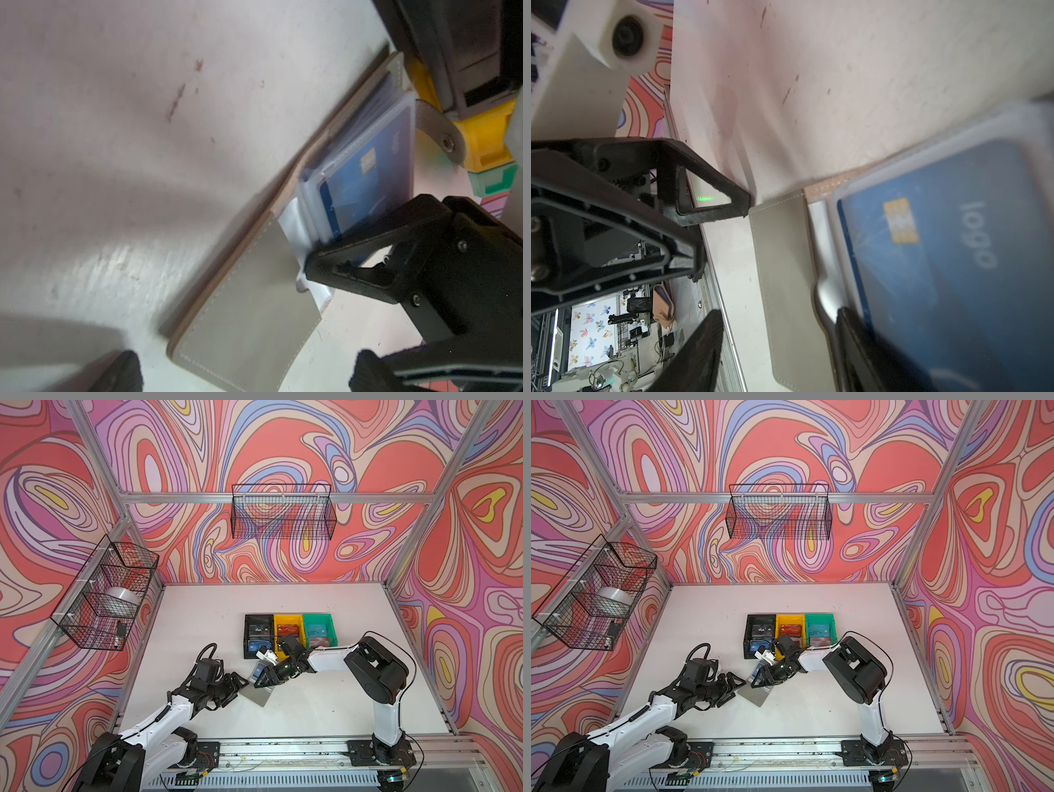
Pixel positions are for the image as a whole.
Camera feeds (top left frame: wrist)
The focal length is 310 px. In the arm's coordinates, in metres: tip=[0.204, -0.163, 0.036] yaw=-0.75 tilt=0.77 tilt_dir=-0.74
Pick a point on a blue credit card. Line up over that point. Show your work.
Blue credit card: pixel (363, 179)
Where the gripper would land: (194, 323)
Gap right in the image ≈ 0.095 m
Gap up in the image ≈ 0.026 m
Image right, in the arm's axes = (cos(yaw), sin(yaw)) = (cos(-0.75), sin(-0.75)) = (0.732, -0.682)
Image up, in the arm's axes = (-sin(yaw), cos(yaw)) = (0.682, 0.732)
Move = gap right × image right + gap up × image up = 0.095 × (0.732, -0.682) + 0.026 × (0.682, 0.732) = (0.087, -0.046) m
Target = tip + move = (0.204, -0.163) + (0.087, -0.046) = (0.291, -0.209) m
Length of the move = √(0.087² + (-0.046)²) = 0.098 m
Lined up to begin with (within 0.02 m)? 0.098 ≥ 0.02, so no
